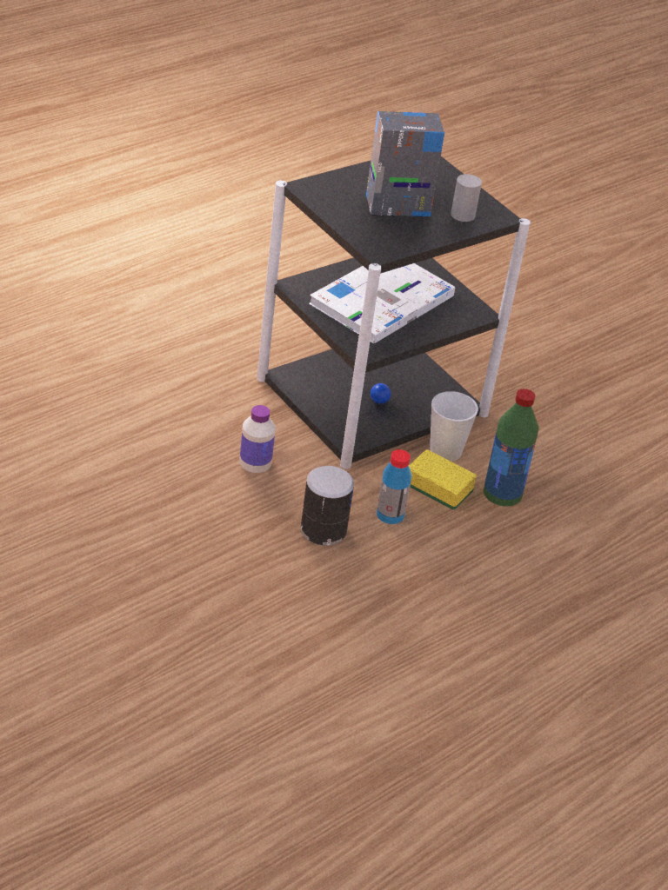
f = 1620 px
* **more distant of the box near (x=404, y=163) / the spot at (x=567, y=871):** The box near (x=404, y=163).
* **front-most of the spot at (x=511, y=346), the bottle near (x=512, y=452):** The bottle near (x=512, y=452).
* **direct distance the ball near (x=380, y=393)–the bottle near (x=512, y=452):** 0.30 m.
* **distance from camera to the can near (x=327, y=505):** 2.49 m.
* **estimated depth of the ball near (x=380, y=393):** 2.79 m.
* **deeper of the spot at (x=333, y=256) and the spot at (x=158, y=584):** The spot at (x=333, y=256).
